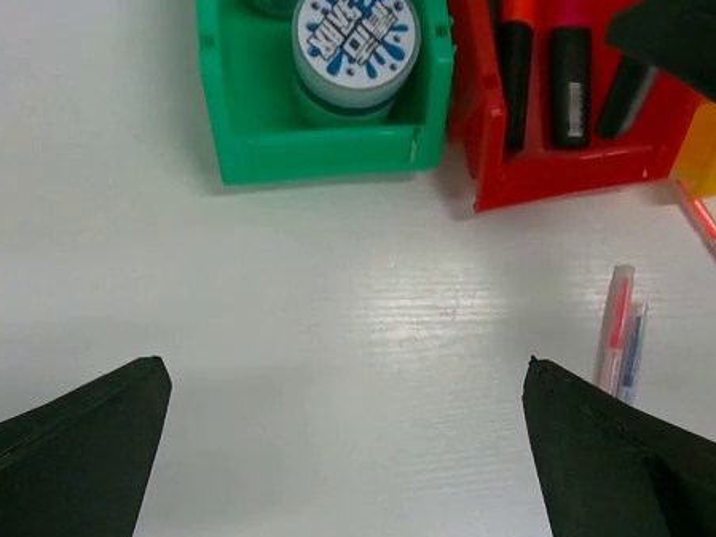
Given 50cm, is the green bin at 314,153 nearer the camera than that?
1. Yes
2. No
1.
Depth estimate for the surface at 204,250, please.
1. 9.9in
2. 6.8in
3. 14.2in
3.
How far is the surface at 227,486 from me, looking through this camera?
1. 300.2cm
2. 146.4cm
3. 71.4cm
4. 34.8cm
4.
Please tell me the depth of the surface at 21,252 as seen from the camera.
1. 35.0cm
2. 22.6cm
1.
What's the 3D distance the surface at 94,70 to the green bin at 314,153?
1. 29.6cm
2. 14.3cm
2.
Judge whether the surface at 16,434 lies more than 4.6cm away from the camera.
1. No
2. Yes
2.
